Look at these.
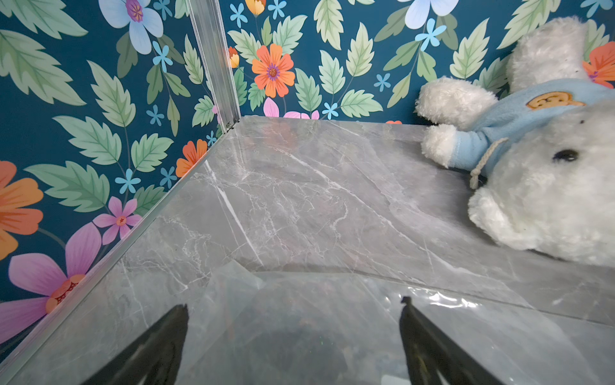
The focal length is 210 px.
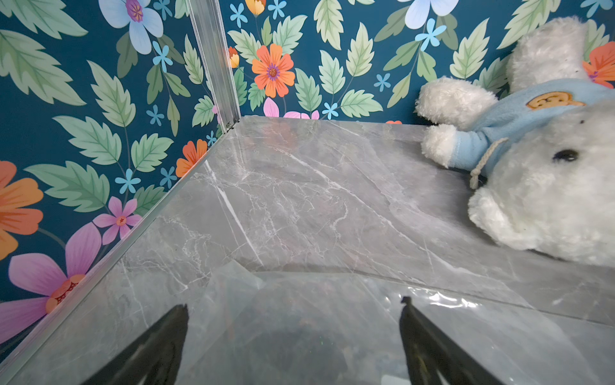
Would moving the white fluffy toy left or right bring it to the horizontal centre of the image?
left

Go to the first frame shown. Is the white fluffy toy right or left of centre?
right

